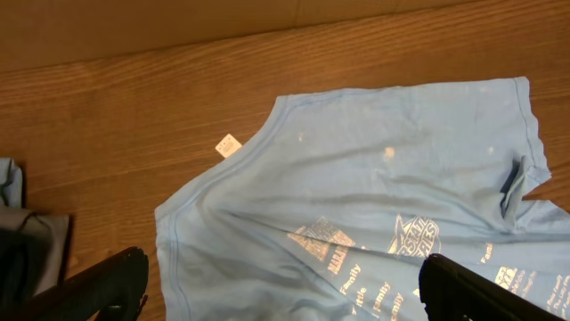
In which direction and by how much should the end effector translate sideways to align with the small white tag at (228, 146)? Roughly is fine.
Left by 3 in
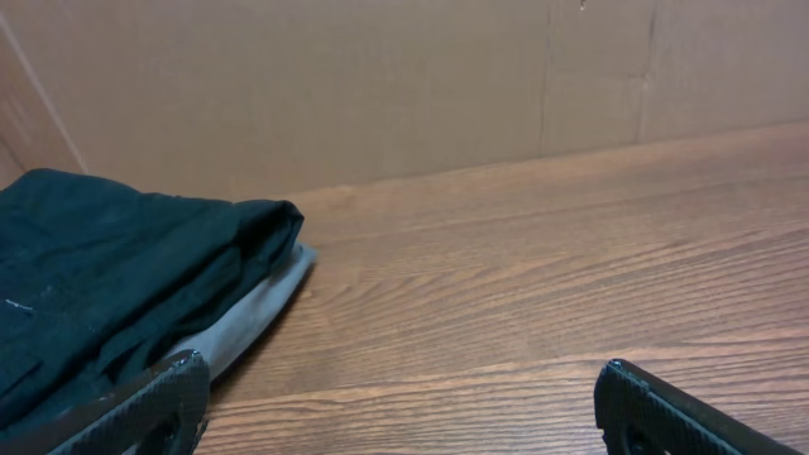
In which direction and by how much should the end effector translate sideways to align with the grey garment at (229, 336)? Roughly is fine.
Left by 5 in
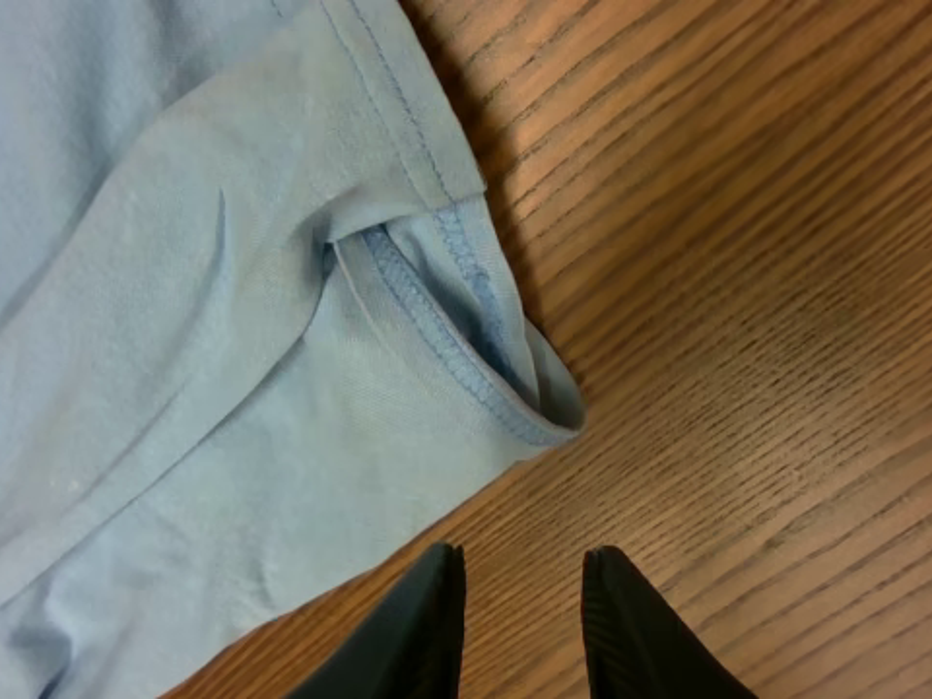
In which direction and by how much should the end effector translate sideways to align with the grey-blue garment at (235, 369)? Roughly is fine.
Left by 3 in
